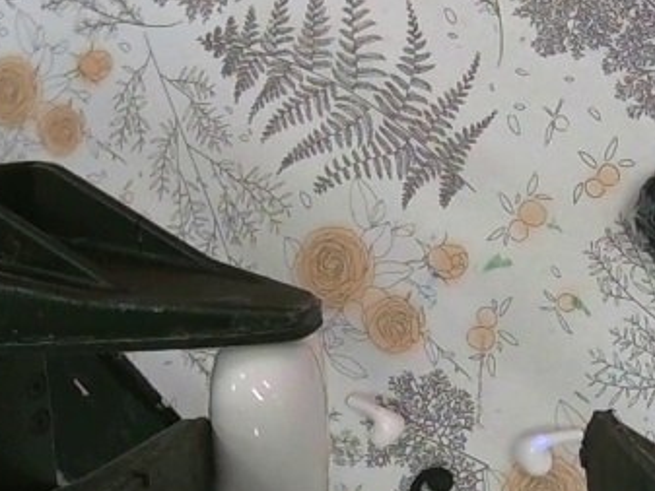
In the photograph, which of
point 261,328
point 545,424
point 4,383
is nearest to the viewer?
point 261,328

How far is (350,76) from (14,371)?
0.776ft

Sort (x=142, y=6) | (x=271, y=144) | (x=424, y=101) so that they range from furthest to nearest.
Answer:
(x=142, y=6) → (x=271, y=144) → (x=424, y=101)

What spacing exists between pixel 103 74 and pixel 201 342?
1.062ft

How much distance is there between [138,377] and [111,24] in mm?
188

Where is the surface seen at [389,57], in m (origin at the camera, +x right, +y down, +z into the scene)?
(0.030, -0.088, 0.373)

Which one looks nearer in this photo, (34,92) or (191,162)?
(191,162)

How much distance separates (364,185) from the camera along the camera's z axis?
1.220 ft

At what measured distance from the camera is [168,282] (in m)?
0.149

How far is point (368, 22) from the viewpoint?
378mm

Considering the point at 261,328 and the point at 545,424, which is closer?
the point at 261,328

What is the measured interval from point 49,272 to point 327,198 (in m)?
0.234

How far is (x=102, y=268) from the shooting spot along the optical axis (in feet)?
0.504

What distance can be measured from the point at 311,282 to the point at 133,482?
0.272m

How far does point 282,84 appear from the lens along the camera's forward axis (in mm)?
392

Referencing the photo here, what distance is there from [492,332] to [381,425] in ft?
0.219

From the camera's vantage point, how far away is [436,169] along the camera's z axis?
0.359m

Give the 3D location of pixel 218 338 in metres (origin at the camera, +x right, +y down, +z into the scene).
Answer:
(-0.020, 0.017, 0.142)

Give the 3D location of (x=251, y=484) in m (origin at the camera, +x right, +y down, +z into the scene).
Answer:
(-0.015, 0.046, 0.146)

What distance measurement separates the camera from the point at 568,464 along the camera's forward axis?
325mm

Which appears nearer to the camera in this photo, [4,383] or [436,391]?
[4,383]

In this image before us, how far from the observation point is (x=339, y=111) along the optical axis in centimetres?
38.0

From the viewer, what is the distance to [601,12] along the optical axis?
1.107 feet
